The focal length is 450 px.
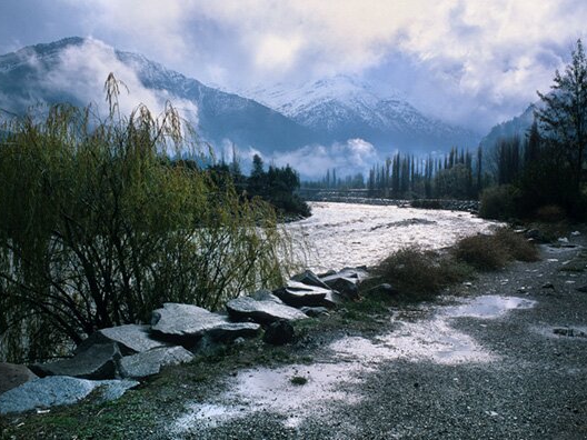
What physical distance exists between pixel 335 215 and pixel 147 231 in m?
54.0

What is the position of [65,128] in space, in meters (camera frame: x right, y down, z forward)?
(-3.66, -1.47, 7.15)

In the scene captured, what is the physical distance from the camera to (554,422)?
13.6 ft

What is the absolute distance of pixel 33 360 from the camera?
730cm

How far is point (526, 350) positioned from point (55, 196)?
7252 millimetres

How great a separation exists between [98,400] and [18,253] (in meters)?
3.66

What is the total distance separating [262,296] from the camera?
838cm

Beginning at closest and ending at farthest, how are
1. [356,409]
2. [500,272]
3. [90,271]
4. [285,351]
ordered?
[356,409]
[285,351]
[90,271]
[500,272]

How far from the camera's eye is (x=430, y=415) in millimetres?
4211

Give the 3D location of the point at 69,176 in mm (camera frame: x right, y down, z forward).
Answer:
(-3435, -673, 6840)

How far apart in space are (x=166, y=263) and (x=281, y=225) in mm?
3300

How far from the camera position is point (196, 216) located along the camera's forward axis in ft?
28.3

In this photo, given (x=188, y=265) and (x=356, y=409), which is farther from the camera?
(x=188, y=265)

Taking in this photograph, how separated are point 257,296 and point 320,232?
29980mm

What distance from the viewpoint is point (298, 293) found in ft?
28.6

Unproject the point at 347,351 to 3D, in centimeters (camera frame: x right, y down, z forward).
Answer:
(74, 182, 623)

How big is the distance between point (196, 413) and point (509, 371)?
12.5 ft

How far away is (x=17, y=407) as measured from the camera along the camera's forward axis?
13.4ft

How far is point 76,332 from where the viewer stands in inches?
298

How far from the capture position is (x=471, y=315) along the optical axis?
8.66m

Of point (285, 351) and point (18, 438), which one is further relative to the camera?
point (285, 351)

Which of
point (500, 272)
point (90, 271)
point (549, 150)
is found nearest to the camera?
point (90, 271)

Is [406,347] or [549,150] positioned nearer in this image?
[406,347]
